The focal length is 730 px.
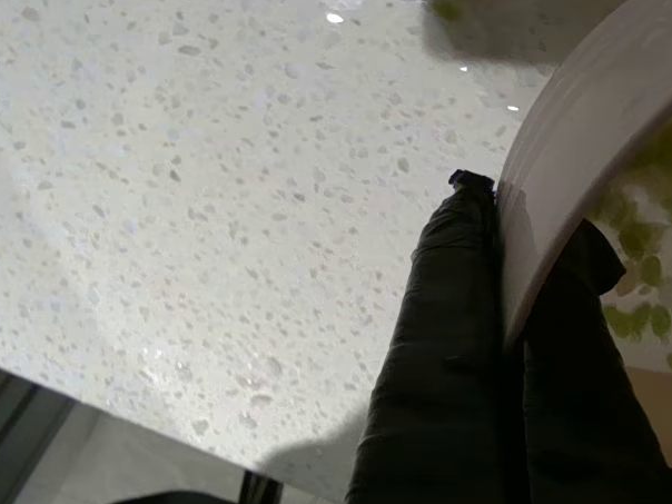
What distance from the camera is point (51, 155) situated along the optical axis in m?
0.230

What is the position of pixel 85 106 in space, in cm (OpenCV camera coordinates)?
(-7.0, -4.1, 21.9)

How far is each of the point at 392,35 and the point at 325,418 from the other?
15.6cm

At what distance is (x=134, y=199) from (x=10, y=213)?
4.1 centimetres

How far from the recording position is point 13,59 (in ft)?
0.697

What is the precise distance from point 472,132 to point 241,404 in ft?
0.479

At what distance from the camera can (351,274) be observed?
9.60 inches

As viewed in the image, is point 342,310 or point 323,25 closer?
point 323,25

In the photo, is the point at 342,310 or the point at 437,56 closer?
the point at 437,56

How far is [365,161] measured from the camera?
21.7 centimetres

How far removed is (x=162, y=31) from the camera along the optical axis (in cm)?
20.2

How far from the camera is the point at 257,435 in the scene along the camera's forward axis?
0.987ft

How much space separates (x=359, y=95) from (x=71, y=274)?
121 mm

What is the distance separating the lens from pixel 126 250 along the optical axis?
25.0cm

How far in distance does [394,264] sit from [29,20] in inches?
4.86

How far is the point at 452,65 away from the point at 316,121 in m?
0.042

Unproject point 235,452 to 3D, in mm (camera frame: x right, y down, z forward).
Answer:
(-41, 83, 308)

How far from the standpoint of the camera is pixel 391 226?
0.229m

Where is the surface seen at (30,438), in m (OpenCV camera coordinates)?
(-0.409, 0.255, 1.041)

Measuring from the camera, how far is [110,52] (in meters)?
0.207
